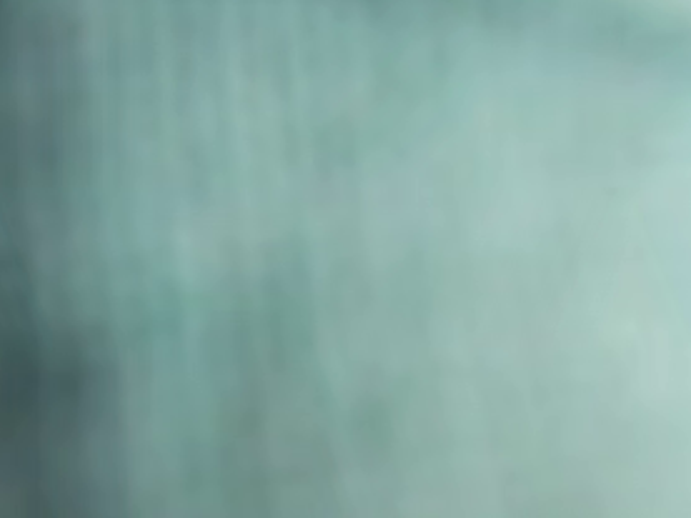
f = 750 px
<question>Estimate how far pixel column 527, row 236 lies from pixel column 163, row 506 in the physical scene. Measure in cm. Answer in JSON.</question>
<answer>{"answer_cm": 3.3}</answer>
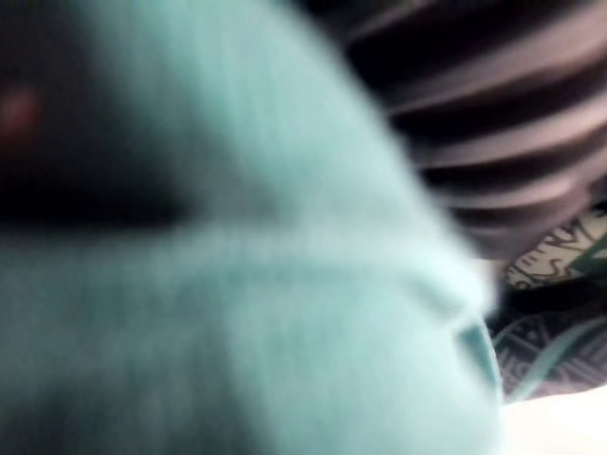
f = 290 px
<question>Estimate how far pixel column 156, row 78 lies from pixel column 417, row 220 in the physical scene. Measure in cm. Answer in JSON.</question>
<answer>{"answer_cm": 5.7}</answer>
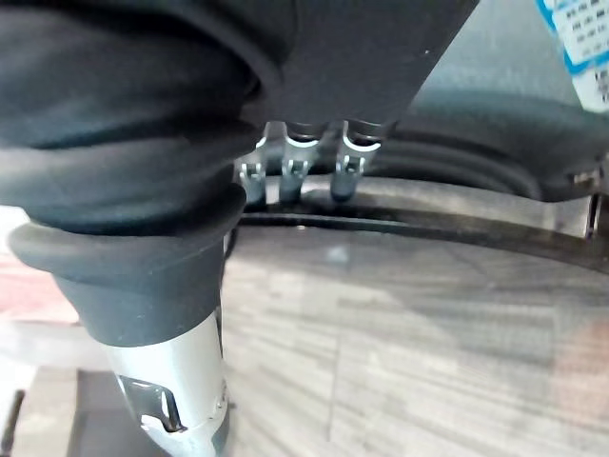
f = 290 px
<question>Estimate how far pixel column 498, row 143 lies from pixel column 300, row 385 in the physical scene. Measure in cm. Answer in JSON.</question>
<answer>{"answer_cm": 13.5}</answer>
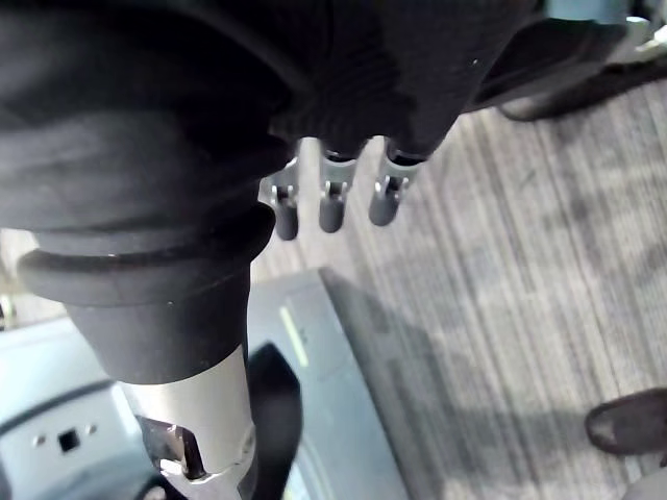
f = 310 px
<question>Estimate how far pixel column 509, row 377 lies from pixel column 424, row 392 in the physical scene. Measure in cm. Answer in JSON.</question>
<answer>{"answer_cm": 15.5}</answer>
